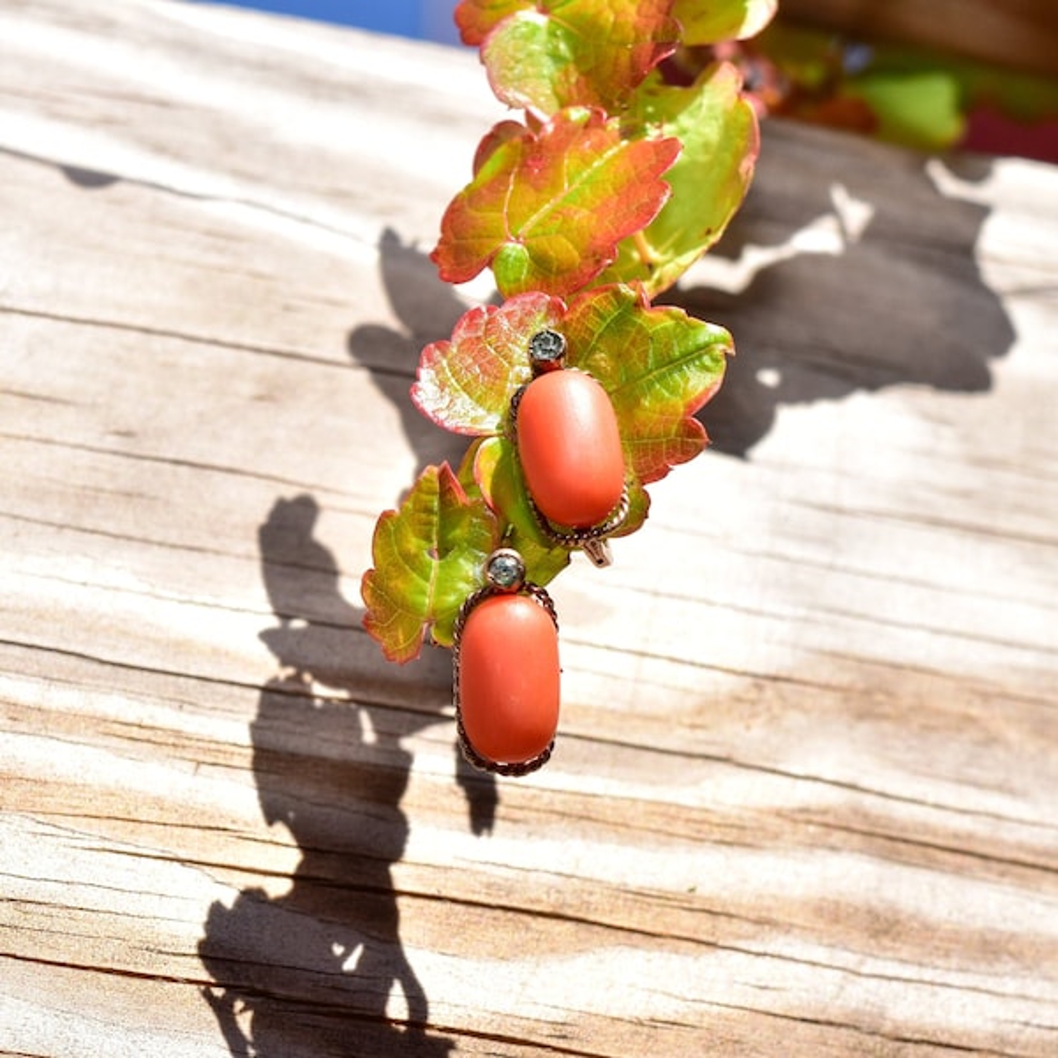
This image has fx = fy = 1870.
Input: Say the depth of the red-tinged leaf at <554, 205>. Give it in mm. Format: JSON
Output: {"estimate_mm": 182}
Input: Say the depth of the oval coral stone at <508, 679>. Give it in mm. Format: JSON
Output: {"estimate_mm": 166}
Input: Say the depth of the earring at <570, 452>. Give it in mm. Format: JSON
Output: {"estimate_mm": 168}
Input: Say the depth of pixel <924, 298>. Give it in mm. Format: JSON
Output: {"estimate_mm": 226}
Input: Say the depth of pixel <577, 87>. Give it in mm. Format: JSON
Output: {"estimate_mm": 189}
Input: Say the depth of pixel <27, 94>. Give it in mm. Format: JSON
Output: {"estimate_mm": 219}
